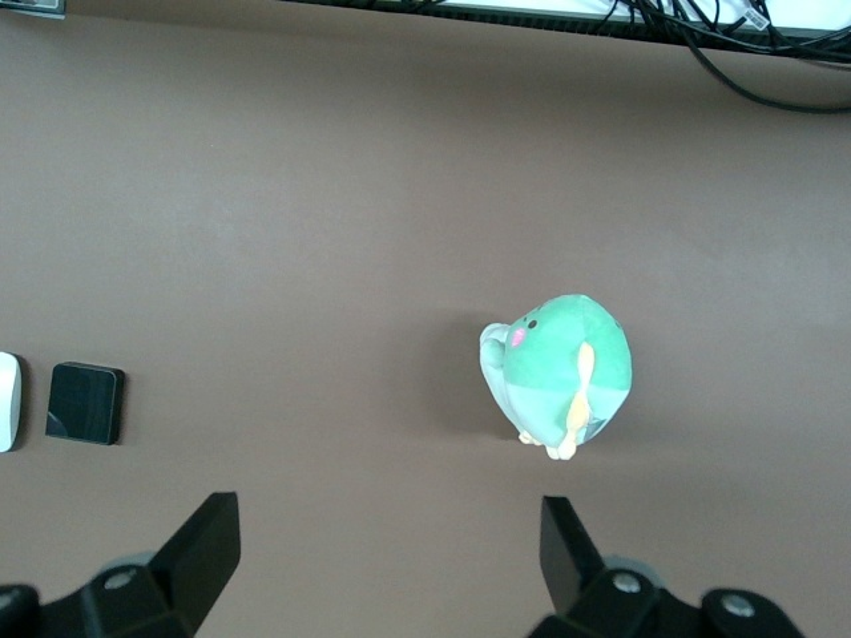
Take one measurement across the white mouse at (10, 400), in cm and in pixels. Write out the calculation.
Real size: about 10.3 cm
Opposite edges: (10, 355), (10, 448)
Apparent size = 448 - 355 = 93 px
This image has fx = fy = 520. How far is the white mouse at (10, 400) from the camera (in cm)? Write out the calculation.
Distance = focal length * real size / apparent size = 520 * 10.3 / 93 = 57.6 cm
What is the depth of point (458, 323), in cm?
56.7
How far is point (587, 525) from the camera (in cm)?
57.2
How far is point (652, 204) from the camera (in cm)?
56.0
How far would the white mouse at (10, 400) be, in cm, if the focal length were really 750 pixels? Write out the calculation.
Distance = focal length * real size / apparent size = 750 * 10.3 / 93 = 83.1 cm
